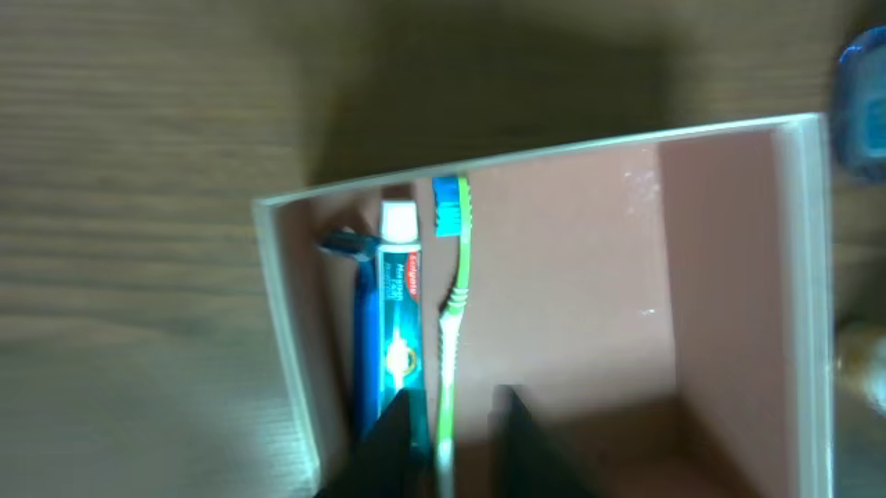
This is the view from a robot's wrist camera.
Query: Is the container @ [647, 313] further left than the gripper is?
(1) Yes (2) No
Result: (2)
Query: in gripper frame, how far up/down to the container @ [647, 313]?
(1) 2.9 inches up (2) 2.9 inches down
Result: (2)
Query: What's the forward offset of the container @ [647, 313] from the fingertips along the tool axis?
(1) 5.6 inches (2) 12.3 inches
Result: (1)
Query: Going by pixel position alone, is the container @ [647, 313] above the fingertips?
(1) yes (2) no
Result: (1)
